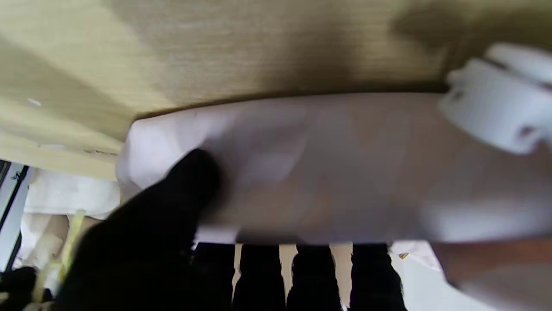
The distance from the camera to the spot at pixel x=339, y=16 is 64 mm.
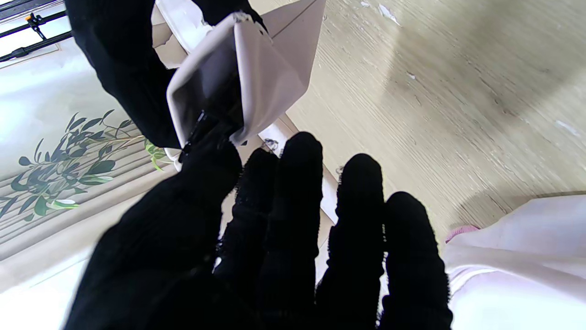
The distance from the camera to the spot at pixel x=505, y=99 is 206 mm.
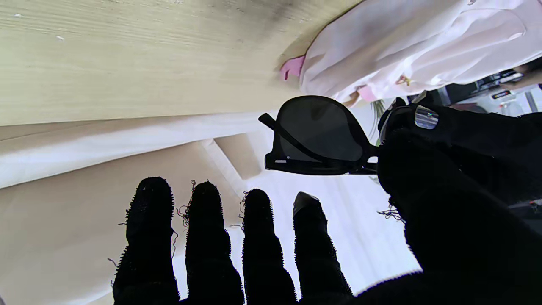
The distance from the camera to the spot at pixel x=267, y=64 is 398 mm.
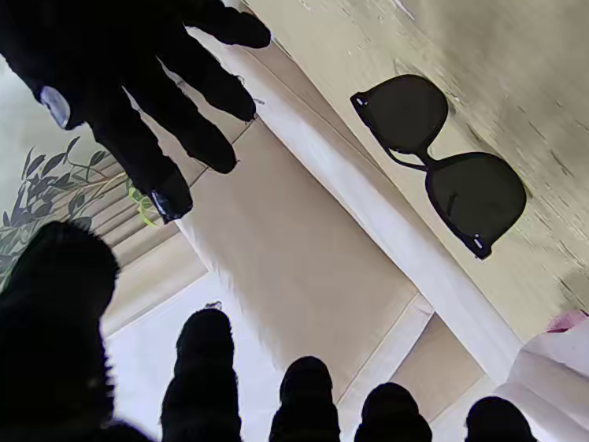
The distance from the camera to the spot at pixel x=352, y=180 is 643 mm.
